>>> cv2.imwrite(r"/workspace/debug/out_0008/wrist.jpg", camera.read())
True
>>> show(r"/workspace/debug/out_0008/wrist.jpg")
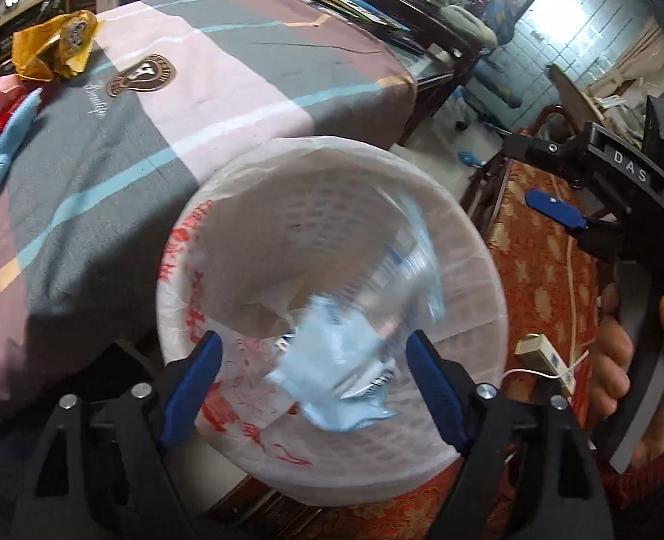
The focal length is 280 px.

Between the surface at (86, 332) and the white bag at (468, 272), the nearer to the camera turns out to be the surface at (86, 332).
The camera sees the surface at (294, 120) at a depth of 9.3 in.
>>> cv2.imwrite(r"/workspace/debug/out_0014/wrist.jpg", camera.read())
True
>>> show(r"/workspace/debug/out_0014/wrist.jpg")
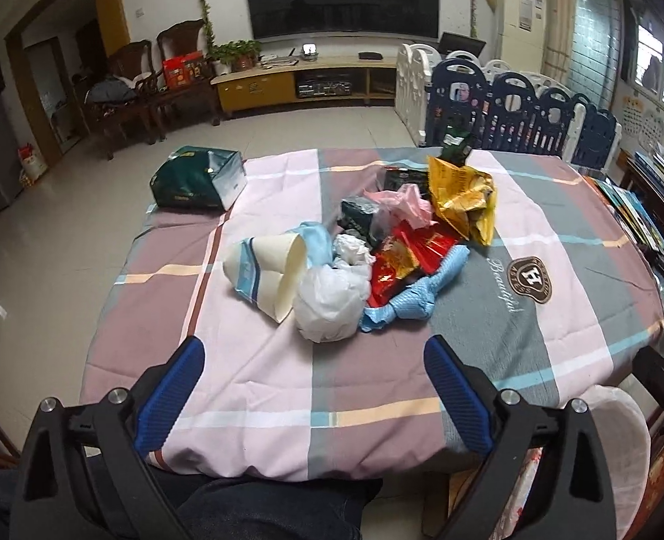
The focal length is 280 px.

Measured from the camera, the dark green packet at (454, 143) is 14.0 in away.
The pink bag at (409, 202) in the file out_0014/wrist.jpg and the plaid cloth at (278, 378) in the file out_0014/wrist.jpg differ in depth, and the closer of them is the plaid cloth.
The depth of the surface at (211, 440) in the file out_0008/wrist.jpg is 4.6 in.
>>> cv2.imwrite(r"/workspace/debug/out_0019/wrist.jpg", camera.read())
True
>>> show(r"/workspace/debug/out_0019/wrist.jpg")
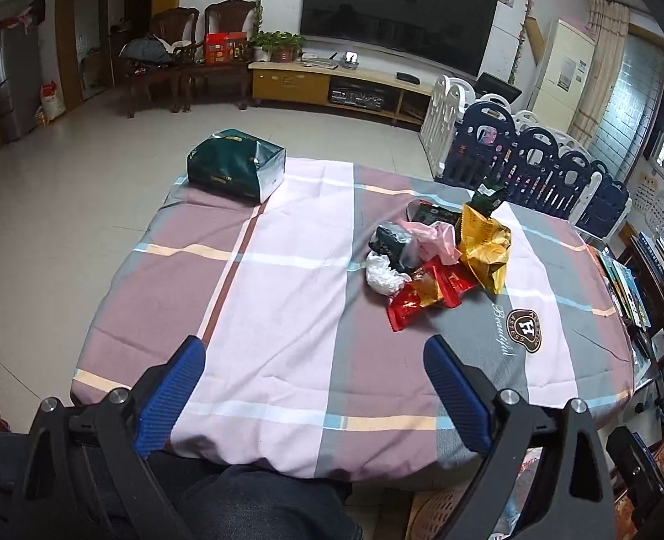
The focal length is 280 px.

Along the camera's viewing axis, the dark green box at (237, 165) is 16.2 in out.
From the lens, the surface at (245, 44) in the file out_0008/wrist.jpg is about 10.6 in away.
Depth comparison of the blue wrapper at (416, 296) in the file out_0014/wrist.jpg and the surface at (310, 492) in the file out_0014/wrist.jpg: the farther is the blue wrapper at (416, 296) in the file out_0014/wrist.jpg.
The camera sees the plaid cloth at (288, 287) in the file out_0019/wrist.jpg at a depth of 13.7 in.
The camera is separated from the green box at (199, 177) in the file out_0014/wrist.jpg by 15.5 in.
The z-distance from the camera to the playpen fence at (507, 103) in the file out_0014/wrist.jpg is 49.0 in.
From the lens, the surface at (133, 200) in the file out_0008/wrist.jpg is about 6.1 in away.
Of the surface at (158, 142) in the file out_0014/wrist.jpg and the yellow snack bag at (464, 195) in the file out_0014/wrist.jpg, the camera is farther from the surface at (158, 142) in the file out_0014/wrist.jpg.
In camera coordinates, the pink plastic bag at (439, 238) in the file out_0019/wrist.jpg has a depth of 13.1 in.
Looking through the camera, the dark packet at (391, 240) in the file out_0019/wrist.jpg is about 14.1 in away.
